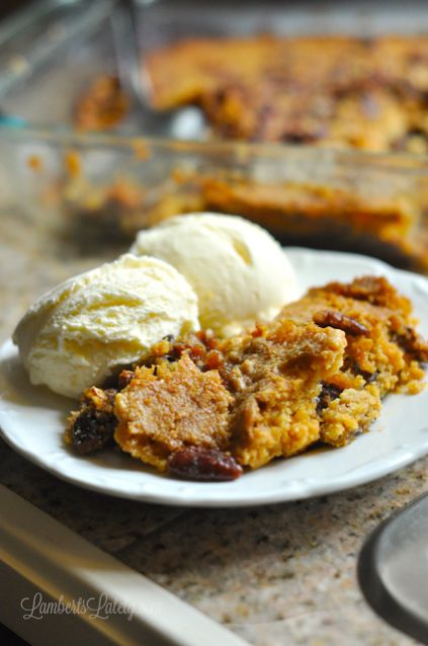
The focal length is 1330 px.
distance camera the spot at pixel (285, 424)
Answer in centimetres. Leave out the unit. 47.0
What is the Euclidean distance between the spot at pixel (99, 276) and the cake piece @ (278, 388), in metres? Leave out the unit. 0.094
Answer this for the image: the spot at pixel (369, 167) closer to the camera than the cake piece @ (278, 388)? no
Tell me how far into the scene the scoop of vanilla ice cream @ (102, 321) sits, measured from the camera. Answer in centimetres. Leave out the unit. 51.3
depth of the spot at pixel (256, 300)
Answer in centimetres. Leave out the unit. 56.8
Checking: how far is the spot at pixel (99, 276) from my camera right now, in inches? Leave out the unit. 20.7
